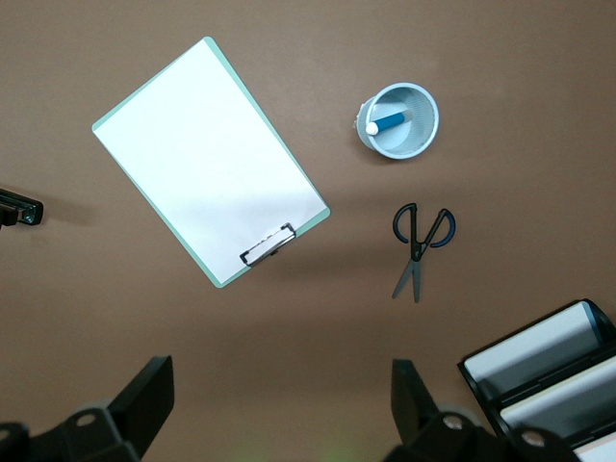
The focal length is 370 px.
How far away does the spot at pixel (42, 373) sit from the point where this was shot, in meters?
0.638 m.
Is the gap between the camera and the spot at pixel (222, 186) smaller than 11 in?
No.
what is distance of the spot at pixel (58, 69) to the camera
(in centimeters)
52.5 cm.
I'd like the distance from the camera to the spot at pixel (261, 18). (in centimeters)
51.4 cm.
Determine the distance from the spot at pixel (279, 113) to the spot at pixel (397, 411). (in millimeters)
477 mm.
